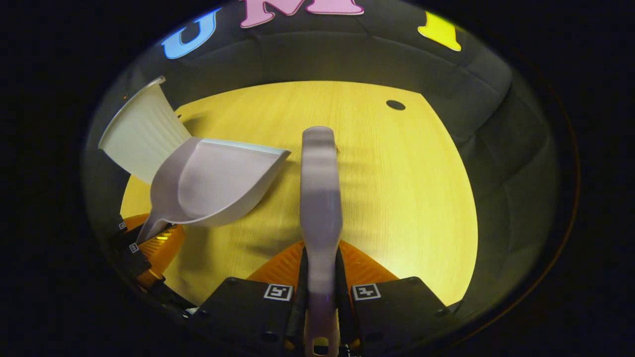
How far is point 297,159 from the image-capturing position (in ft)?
0.894

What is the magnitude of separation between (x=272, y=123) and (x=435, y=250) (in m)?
0.425

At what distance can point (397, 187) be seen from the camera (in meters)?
0.239

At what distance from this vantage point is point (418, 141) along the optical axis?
0.943 feet

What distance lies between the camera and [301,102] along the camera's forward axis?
1.172ft

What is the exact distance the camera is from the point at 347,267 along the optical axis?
0.311 ft

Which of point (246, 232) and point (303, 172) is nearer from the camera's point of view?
point (303, 172)

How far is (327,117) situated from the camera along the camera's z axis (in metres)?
0.324

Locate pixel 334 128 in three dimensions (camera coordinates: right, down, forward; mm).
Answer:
(33, -126, 307)

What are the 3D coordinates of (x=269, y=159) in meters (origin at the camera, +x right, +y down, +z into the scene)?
(-0.068, -0.036, 0.213)

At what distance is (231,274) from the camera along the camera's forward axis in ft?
0.590

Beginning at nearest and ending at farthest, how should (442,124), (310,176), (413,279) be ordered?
1. (413,279)
2. (310,176)
3. (442,124)

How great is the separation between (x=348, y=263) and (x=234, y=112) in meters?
0.468

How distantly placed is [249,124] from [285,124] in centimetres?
9.1

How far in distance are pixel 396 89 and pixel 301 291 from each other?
0.593m

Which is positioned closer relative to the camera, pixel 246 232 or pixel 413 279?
pixel 413 279

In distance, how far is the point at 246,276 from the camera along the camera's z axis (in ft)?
0.590

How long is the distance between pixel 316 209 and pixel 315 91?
0.412 metres

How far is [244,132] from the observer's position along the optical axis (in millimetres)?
313

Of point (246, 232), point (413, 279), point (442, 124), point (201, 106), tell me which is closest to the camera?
point (413, 279)

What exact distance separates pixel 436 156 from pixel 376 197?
0.616ft

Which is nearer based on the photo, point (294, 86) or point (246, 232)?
point (246, 232)

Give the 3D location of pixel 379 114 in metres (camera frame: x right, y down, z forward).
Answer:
(0.146, -0.183, 0.327)
